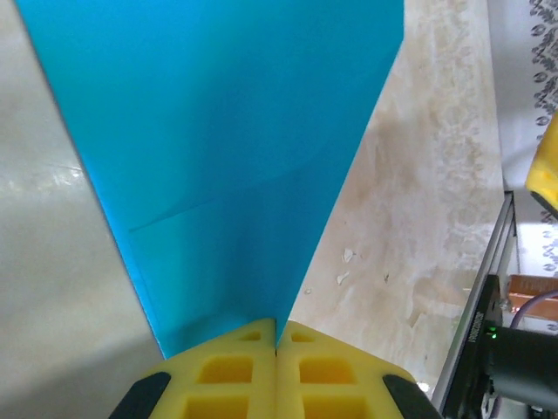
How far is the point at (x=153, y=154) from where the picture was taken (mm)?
about 81 millimeters
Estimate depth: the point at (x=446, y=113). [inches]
about 11 inches
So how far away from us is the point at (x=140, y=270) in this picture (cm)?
about 8 centimeters
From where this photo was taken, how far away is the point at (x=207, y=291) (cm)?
about 9 centimeters
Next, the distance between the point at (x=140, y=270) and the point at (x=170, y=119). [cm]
about 4 centimeters
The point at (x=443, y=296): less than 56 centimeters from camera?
yes
